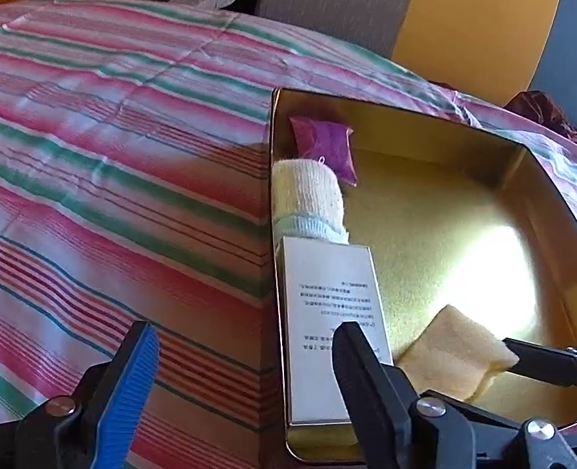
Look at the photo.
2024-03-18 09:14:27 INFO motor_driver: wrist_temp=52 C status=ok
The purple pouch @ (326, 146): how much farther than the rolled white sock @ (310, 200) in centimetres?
6.3 cm
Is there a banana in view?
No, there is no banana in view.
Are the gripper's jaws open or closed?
Open
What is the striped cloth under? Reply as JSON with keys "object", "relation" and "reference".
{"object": "striped cloth", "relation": "under", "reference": "gold tray"}
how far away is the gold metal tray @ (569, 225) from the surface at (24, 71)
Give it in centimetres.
59.6 cm
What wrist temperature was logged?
52 C
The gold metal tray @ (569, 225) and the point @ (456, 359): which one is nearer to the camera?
The point @ (456, 359)
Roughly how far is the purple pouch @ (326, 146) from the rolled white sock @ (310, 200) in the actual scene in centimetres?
8.0 cm
